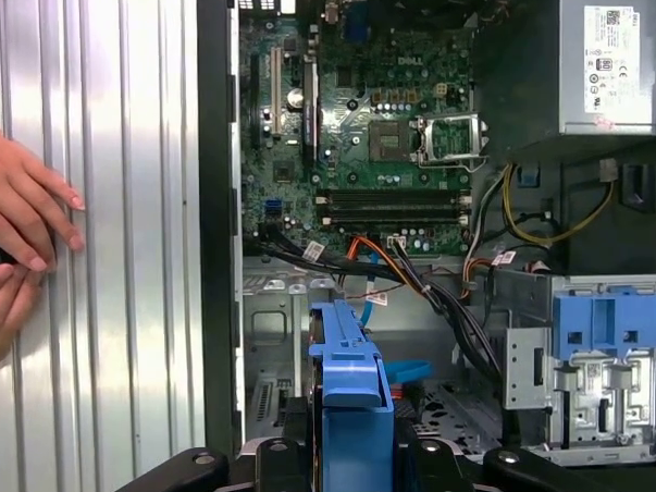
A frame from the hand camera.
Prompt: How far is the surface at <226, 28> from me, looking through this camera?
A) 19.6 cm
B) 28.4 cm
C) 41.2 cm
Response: B

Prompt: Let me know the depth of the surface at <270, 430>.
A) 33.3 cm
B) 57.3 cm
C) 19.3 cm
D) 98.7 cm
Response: A

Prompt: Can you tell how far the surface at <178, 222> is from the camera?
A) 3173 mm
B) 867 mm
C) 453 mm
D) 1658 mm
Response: C

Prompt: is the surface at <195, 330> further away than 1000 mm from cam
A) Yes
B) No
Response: B

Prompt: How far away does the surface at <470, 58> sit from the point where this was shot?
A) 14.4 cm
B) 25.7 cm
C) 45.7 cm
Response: C

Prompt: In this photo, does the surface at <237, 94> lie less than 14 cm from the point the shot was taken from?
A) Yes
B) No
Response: B

